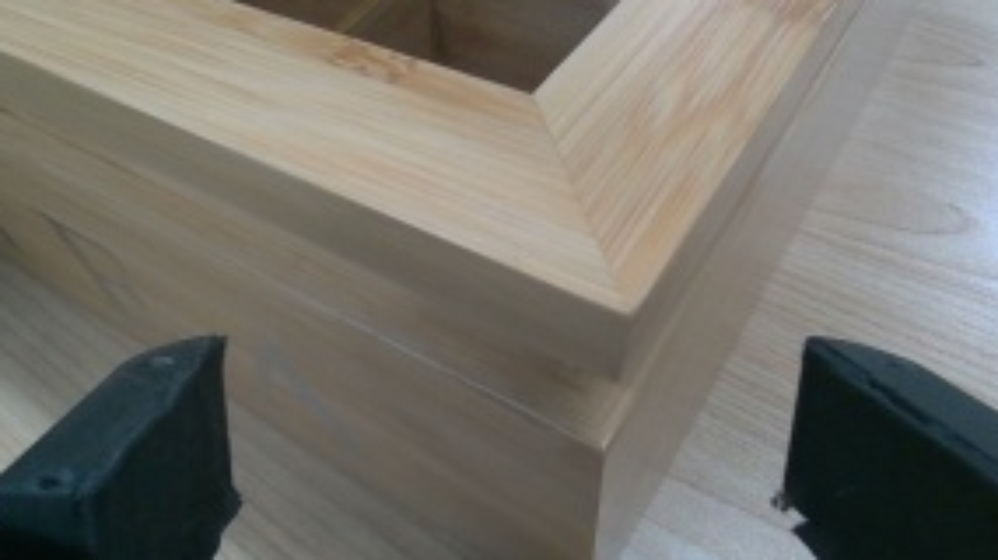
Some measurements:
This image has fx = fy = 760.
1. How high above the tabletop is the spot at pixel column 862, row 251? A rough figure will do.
0 inches
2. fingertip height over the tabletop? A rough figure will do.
2 inches
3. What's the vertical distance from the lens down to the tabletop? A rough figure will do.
6 inches
